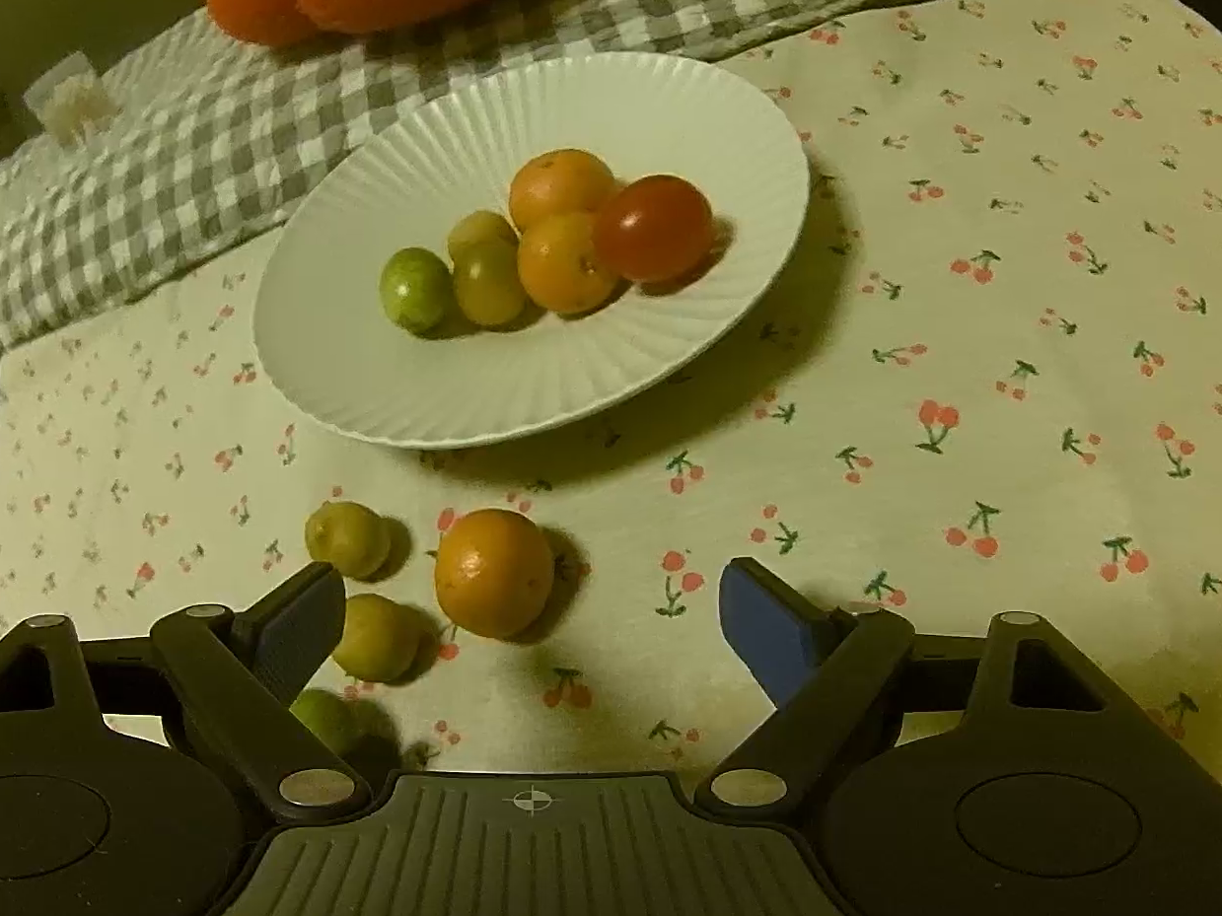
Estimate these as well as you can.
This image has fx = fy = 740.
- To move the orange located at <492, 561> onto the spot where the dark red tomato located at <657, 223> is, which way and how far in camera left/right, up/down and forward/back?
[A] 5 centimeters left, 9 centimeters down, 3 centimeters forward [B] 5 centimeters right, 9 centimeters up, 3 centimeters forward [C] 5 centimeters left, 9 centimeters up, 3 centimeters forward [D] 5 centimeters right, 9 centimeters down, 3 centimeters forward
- B
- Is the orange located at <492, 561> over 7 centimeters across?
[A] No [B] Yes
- A
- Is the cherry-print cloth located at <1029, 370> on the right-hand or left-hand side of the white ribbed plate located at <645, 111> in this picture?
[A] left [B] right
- B
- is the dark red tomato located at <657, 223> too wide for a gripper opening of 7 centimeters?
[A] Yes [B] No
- B
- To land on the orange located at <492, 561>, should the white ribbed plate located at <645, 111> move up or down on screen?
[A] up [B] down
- B
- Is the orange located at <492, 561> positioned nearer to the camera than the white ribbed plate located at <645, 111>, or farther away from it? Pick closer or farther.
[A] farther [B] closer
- B
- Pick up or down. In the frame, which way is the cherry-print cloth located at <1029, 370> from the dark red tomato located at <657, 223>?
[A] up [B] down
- B
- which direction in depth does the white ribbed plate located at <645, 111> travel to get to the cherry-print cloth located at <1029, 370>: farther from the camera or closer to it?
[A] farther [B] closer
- B
